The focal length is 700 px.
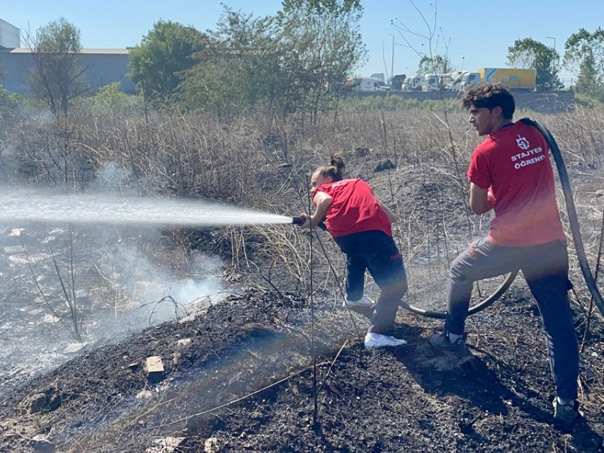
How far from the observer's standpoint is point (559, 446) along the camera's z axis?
3.74 metres

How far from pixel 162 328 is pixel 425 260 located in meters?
3.20

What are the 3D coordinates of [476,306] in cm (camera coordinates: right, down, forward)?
(113, 52, 469)

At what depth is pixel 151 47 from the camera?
28.7 m

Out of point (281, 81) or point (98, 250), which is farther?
point (281, 81)

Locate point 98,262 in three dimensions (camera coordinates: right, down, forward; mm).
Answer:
(-2277, 408, 7717)

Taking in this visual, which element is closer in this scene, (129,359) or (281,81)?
(129,359)

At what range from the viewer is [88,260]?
25.5 ft

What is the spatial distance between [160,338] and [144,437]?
1168 mm

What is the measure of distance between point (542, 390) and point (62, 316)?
439cm

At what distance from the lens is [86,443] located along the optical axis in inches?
136

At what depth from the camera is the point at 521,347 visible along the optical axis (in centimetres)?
458

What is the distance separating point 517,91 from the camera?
30.7 m

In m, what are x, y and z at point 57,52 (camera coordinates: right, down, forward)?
(-6.85, -4.89, 19.30)

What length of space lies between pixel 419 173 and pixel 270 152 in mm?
2824

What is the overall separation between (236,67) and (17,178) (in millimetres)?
8004

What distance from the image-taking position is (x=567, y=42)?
26.9 meters

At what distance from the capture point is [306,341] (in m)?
4.34

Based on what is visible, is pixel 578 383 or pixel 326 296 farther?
pixel 326 296

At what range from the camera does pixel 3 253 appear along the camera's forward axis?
7.76m

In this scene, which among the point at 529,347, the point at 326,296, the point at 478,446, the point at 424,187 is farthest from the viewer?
the point at 424,187

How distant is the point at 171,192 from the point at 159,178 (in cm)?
26

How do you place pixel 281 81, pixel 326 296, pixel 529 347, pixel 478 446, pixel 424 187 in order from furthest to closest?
pixel 281 81 → pixel 424 187 → pixel 326 296 → pixel 529 347 → pixel 478 446
